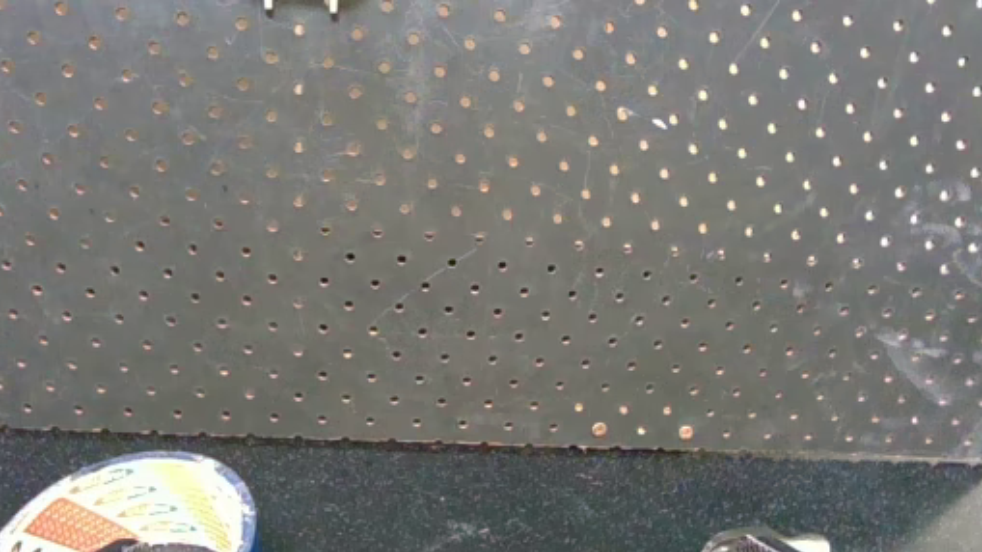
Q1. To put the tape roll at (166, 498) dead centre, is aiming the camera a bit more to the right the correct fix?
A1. no

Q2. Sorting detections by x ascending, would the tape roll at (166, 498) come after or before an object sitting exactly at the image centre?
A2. before

